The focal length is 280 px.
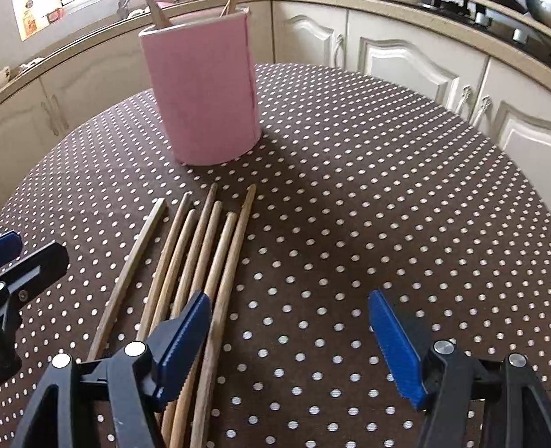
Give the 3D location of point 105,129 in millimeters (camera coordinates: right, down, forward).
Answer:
(-209, -114, 275)

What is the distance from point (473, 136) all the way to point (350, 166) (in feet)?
0.530

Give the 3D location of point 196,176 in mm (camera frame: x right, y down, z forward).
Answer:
(-60, -36, 201)

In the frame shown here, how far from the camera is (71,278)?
15.0cm

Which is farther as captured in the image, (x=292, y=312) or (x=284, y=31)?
(x=284, y=31)

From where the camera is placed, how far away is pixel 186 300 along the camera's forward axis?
0.136 meters

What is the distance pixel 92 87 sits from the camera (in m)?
0.681

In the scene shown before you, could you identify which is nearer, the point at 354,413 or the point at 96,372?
the point at 96,372

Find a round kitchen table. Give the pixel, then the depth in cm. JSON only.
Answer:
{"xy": [377, 196], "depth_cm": 17.7}

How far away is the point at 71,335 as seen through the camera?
0.123m

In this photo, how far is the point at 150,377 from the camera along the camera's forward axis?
66 millimetres

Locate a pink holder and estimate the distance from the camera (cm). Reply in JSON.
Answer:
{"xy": [202, 89], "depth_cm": 16.2}

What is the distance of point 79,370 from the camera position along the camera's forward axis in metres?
0.062

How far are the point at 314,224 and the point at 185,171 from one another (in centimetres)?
11.1

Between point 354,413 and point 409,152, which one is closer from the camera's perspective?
point 354,413

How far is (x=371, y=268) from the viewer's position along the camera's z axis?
0.144 metres

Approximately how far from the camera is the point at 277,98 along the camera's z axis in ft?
0.908

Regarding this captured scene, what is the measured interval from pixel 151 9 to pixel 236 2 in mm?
68

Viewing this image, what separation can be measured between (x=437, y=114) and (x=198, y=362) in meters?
0.317
